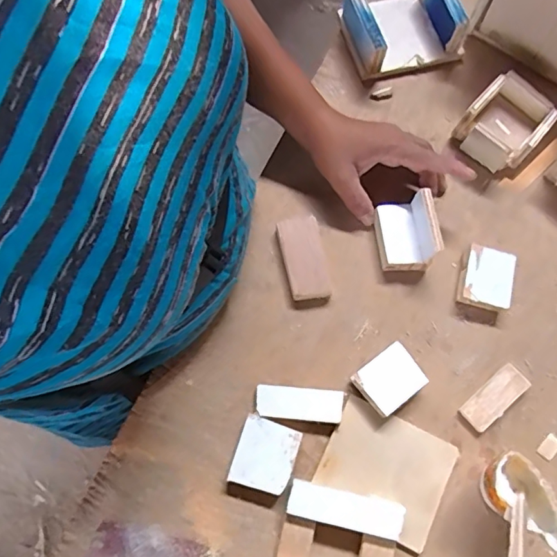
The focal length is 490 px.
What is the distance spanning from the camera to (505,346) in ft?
1.48

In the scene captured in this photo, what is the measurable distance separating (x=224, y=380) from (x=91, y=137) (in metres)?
0.27

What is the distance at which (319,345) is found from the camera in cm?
45.3

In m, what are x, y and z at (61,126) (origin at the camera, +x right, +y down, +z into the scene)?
(-0.096, -0.067, 0.217)

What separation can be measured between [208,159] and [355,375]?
0.22 meters

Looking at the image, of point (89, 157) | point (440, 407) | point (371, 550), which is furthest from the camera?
point (440, 407)

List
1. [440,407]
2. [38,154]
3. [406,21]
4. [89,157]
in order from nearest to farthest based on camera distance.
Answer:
[38,154] < [89,157] < [440,407] < [406,21]

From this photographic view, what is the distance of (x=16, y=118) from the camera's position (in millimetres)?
200

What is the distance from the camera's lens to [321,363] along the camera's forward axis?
447 millimetres

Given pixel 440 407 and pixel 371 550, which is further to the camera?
pixel 440 407

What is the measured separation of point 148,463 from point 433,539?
9.66 inches

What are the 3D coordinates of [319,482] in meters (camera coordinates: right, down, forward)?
(0.034, 0.169, 0.407)

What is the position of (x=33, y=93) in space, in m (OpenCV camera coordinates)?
(-0.101, -0.077, 0.203)

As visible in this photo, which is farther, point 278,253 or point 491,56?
point 491,56

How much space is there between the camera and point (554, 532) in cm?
35.2

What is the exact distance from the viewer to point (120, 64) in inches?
9.26

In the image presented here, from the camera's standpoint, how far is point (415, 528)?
1.308ft

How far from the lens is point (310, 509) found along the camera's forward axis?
0.39 m

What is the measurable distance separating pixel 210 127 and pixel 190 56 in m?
0.04

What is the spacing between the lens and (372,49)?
0.51 metres

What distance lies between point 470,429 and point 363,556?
0.14 m

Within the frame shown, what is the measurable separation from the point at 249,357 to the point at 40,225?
0.850 ft

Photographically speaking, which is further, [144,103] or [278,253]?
[278,253]
